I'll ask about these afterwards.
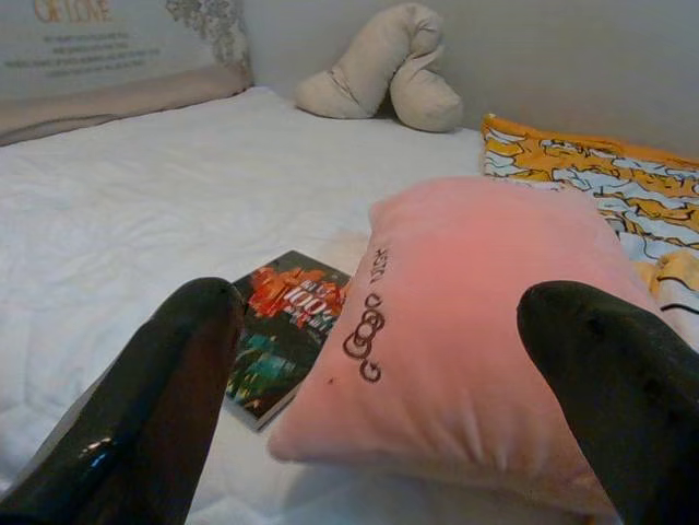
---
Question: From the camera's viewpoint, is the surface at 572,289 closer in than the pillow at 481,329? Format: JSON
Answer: {"estimate": true}

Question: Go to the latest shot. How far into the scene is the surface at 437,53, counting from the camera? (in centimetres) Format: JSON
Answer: {"estimate_cm": 116.8}

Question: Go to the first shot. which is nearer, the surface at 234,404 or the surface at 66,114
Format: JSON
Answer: {"estimate": "surface at 234,404"}

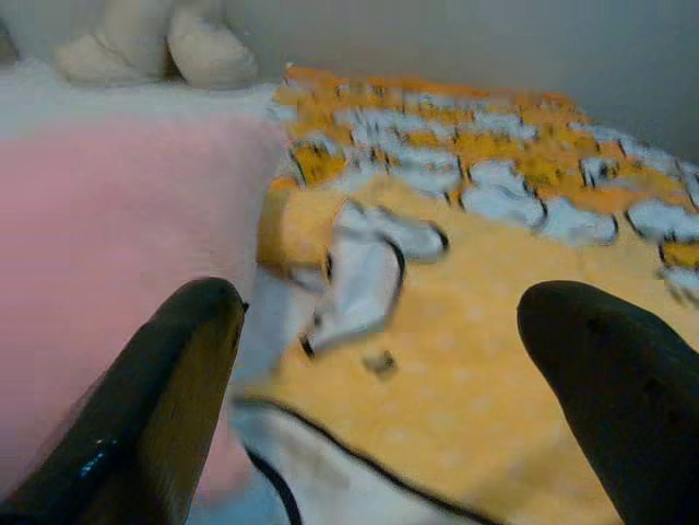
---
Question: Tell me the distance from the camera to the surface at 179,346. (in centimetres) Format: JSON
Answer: {"estimate_cm": 7.1}

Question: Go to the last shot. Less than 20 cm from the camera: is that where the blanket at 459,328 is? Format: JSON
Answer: {"estimate": false}

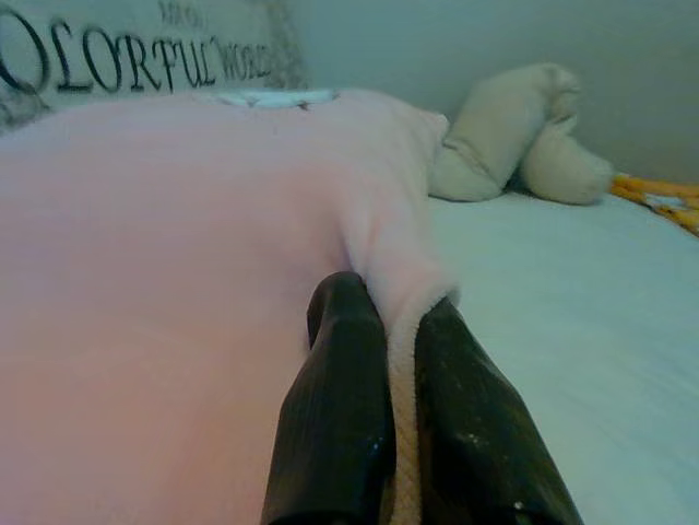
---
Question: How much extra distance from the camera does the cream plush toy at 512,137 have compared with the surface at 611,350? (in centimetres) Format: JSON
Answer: {"estimate_cm": 48.2}

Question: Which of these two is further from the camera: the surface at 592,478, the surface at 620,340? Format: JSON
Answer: {"estimate": "surface at 620,340"}

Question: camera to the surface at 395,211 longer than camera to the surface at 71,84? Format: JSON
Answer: {"estimate": false}

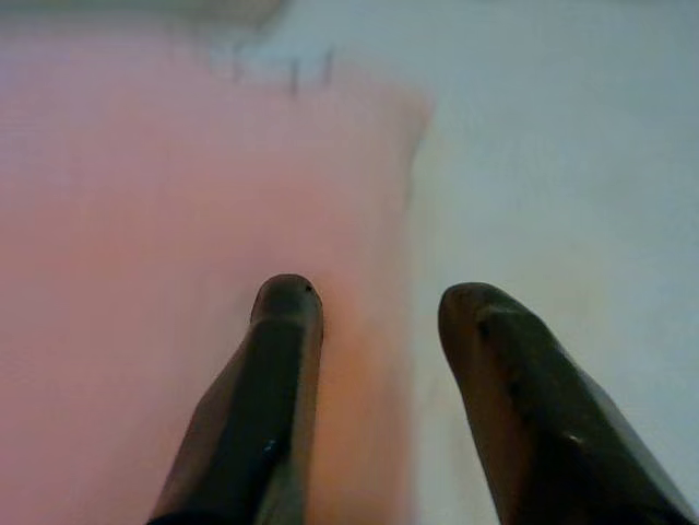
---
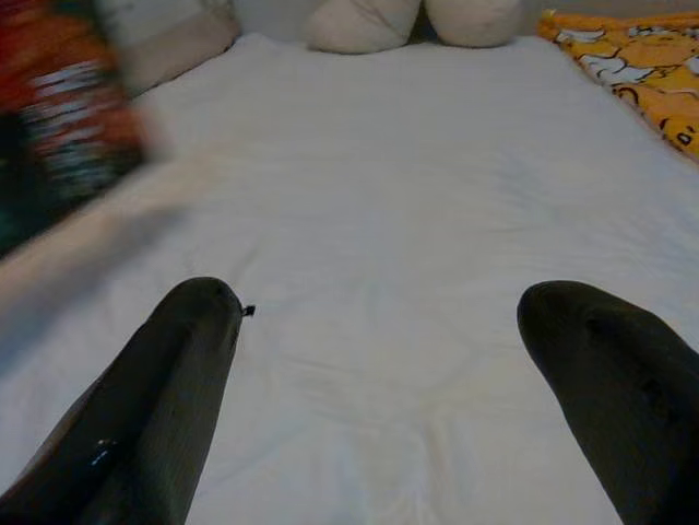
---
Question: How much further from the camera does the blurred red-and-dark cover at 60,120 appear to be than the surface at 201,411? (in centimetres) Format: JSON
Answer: {"estimate_cm": 19.1}

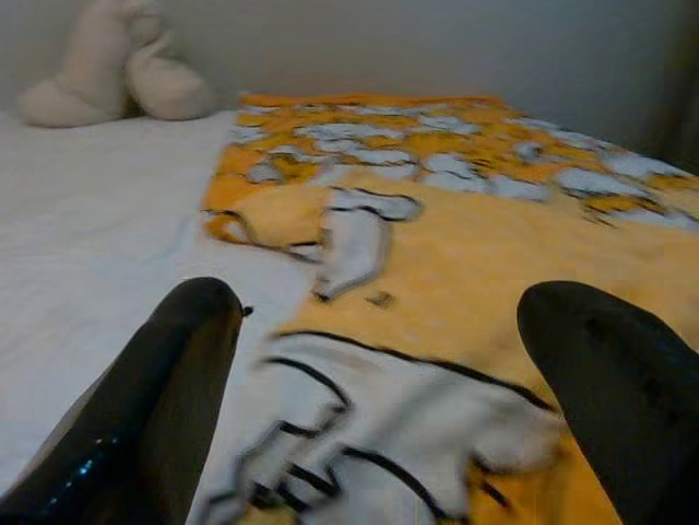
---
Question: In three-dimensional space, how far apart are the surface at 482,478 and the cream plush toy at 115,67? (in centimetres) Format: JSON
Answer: {"estimate_cm": 123.6}

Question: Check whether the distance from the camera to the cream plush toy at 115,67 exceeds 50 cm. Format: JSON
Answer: {"estimate": true}

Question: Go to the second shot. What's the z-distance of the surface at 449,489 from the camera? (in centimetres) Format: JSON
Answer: {"estimate_cm": 22.1}

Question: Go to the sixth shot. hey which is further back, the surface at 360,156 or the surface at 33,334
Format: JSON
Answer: {"estimate": "surface at 360,156"}

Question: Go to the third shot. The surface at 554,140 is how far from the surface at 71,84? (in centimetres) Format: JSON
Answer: {"estimate_cm": 92.9}

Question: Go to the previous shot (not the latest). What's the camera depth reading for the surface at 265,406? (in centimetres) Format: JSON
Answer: {"estimate_cm": 25.5}

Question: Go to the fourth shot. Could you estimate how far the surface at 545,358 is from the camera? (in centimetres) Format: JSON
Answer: {"estimate_cm": 6.6}

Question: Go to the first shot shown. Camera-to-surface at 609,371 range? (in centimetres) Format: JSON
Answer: {"estimate_cm": 7.4}

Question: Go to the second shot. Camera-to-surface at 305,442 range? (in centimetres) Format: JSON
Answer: {"estimate_cm": 24.6}

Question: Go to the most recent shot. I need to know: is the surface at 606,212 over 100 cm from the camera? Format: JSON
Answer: {"estimate": false}

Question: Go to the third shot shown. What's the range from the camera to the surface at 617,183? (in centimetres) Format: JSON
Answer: {"estimate_cm": 110.9}

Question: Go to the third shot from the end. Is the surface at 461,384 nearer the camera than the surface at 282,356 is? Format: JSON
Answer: {"estimate": false}

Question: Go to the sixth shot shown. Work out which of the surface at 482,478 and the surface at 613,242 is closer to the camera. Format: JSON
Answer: {"estimate": "surface at 482,478"}

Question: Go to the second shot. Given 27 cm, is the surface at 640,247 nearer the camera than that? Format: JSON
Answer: {"estimate": false}

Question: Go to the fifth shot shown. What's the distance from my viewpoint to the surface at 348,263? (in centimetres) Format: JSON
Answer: {"estimate_cm": 36.2}

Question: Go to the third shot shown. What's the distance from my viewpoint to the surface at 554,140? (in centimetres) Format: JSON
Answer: {"estimate_cm": 98.2}

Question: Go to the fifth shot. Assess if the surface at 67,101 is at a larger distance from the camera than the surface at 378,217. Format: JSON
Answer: {"estimate": false}

